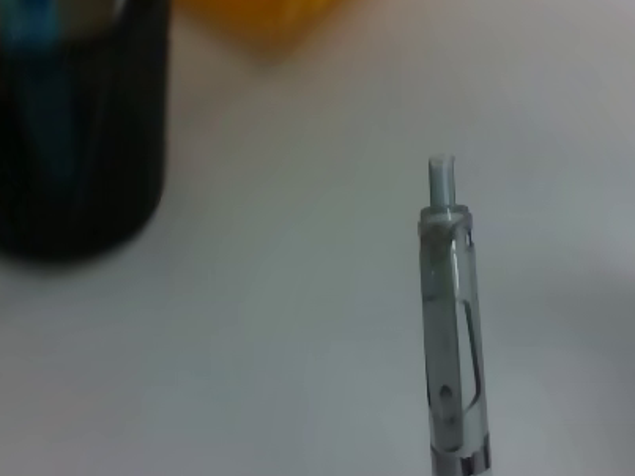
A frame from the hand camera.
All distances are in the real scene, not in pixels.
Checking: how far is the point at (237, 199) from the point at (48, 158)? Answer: Looks like 8.3 cm.
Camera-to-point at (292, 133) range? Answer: The point at (292, 133) sits about 37.0 cm away.
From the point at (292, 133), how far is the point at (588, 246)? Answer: Just about 11.7 cm.
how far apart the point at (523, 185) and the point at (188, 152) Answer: About 12.8 cm, straight-line.
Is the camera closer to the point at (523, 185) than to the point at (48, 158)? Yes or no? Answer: no
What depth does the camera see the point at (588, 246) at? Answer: I'd estimate 36.0 cm.
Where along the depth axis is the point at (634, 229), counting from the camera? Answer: The depth is 36.7 cm.
